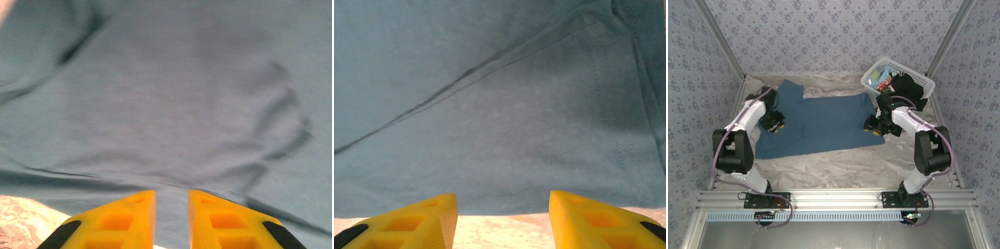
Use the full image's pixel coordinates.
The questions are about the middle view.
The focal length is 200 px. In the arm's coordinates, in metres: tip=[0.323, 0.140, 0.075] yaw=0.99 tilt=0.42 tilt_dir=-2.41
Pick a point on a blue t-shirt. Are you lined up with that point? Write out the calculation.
Blue t-shirt: pixel (489, 104)
Going straight down, the gripper lands at: (535, 147)
Offset right in the image ~ -0.034 m
Offset up in the image ~ 0.030 m
Image right, in the arm's axes = (cos(yaw), sin(yaw)) = (cos(0.99), sin(0.99)) = (0.549, 0.836)
Image up, in the arm's axes = (-sin(yaw), cos(yaw)) = (-0.836, 0.549)
Move = offset right * image right + offset up * image up = -0.034 * (0.549, 0.836) + 0.030 * (-0.836, 0.549) = (-0.044, -0.012) m
Goal = tip + move = (0.323, 0.140) + (-0.044, -0.012) = (0.279, 0.128) m
Length of the move = sqrt((-0.044)**2 + (-0.012)**2) = 0.046 m
Lined up (within 0.02 m)? 0.046 >= 0.02, so no
